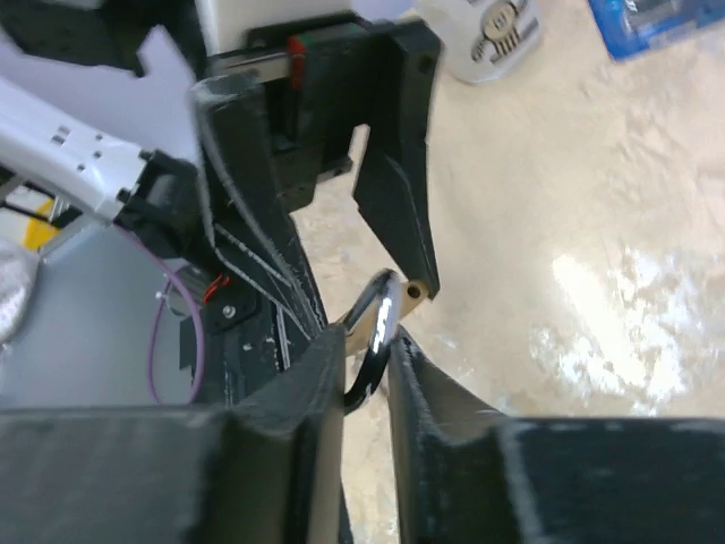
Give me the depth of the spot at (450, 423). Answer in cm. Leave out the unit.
7.1

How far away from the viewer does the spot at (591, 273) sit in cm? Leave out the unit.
32.5

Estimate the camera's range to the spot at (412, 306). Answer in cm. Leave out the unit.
22.3

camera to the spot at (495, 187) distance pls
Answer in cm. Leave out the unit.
40.4

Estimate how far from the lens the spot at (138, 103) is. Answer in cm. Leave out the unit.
66.1

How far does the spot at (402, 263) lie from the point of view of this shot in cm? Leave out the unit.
23.5

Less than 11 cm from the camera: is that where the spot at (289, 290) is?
no

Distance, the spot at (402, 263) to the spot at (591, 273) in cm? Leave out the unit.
17.1

